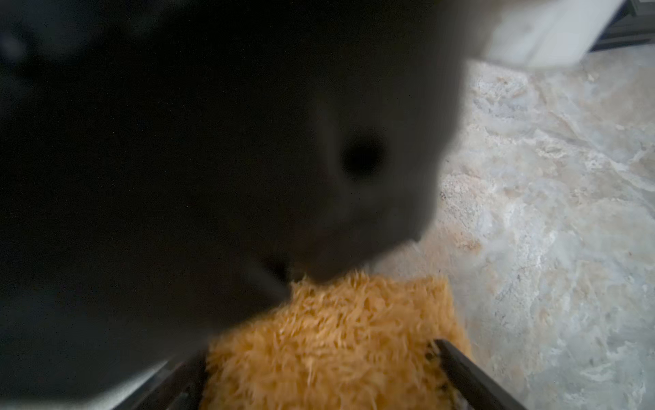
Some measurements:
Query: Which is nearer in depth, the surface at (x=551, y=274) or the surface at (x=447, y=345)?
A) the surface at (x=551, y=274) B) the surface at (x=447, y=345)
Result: B
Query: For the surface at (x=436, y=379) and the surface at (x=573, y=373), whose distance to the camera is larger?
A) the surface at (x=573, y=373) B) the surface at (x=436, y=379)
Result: A
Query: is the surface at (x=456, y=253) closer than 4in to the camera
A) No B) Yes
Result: A
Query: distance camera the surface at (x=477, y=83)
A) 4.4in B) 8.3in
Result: B
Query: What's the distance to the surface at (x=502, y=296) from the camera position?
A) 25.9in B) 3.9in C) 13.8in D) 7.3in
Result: D
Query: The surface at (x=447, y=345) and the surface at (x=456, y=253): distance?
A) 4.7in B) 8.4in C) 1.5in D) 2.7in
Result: A
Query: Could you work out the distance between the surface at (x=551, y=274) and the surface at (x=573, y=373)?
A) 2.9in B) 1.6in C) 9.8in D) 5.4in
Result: A
